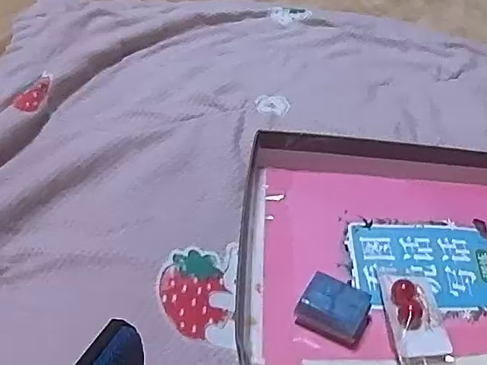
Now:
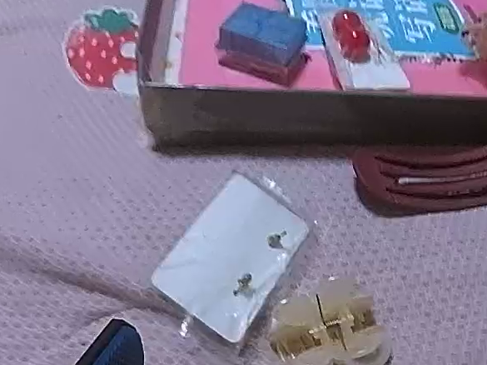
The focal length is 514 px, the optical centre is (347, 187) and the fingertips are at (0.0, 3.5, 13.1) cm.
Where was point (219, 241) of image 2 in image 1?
out of view
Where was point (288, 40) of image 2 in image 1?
[356, 314]
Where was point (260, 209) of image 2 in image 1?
out of view
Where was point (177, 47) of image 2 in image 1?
[258, 301]
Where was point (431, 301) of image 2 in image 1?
out of view
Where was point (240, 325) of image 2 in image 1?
out of view
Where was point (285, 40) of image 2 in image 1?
[354, 314]
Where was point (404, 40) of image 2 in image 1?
[448, 294]
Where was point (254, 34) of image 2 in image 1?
[328, 309]
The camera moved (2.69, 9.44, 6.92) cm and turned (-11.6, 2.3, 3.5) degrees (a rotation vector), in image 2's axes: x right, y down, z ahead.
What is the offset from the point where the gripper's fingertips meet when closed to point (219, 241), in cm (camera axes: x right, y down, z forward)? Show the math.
Same point in image 1: out of view, so can't triangulate
Depth ≈ 19.6 cm
Right of the camera = (x − centre x) × depth ÷ focal length = (219 − 347) × 19.6 ÷ 514 = -4.9 cm
Down from the camera = (y − centre y) × depth ÷ focal length = (241 − 187) × 19.6 ÷ 514 = 2.1 cm
From the fingertips = (right, down, depth) − fingertips = (-4.9, 2.1, 19.6) − (0.0, 3.5, 13.1) = (-4.9, -1.4, 6.5) cm
Between the fingers? no
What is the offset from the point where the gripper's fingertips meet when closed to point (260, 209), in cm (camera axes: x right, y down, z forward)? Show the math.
Same point in image 1: out of view, so can't triangulate
Depth ≈ 21.3 cm
Right of the camera = (x − centre x) × depth ÷ focal length = (260 − 347) × 21.3 ÷ 514 = -3.6 cm
Down from the camera = (y − centre y) × depth ÷ focal length = (209 − 187) × 21.3 ÷ 514 = 0.9 cm
From the fingertips = (right, down, depth) − fingertips = (-3.6, 0.9, 21.3) − (0.0, 3.5, 13.1) = (-3.6, -2.6, 8.2) cm
Between the fingers? no
